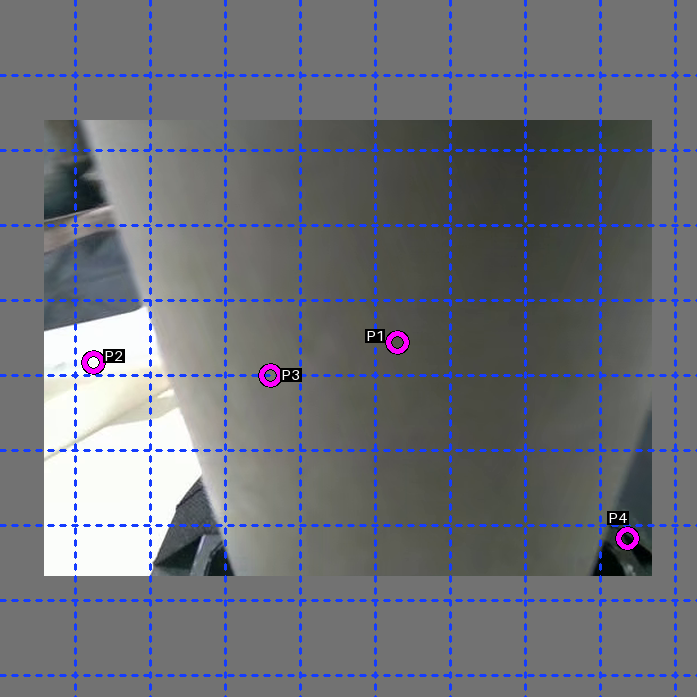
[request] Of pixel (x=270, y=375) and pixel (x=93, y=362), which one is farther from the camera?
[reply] pixel (x=93, y=362)
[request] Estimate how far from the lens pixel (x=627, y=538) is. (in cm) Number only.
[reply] 6.5
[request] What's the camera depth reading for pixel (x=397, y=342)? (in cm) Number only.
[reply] 4.3
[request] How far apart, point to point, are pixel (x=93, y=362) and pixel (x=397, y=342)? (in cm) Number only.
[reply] 31.2
